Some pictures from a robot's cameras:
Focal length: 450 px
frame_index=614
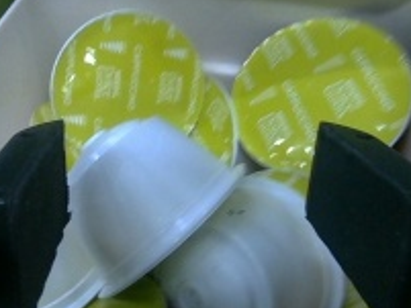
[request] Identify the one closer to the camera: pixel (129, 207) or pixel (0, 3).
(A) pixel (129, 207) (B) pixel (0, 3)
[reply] (A)
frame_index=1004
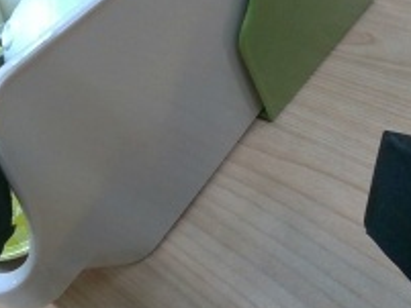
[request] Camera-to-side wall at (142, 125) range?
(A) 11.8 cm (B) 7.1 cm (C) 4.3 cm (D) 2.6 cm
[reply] (A)
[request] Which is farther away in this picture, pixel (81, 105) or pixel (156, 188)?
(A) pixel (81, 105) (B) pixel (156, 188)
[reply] (B)
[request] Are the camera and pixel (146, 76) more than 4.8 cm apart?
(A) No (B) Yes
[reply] (B)
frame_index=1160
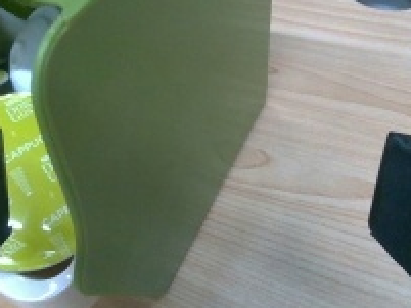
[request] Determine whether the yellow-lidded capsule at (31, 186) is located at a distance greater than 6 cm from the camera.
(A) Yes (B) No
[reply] (A)
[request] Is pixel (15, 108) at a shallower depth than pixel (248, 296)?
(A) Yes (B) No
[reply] (A)
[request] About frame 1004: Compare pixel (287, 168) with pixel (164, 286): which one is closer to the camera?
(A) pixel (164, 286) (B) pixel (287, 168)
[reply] (A)
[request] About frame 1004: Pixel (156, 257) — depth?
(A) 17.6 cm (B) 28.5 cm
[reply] (A)
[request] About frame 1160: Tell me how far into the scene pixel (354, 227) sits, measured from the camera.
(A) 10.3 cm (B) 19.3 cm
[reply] (B)
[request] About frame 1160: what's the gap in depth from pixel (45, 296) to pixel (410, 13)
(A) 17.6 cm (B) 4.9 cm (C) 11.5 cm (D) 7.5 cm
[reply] (A)
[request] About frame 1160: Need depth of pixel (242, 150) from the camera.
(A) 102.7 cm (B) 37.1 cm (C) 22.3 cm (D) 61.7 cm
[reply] (C)
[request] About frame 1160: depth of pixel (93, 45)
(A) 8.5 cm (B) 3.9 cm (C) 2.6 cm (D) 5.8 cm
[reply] (A)
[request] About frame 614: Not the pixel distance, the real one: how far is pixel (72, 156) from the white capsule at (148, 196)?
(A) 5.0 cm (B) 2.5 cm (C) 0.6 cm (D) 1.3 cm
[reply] (A)
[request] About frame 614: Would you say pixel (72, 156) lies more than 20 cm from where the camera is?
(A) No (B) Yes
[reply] (A)
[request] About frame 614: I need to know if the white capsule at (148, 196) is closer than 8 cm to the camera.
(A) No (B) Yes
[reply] (A)
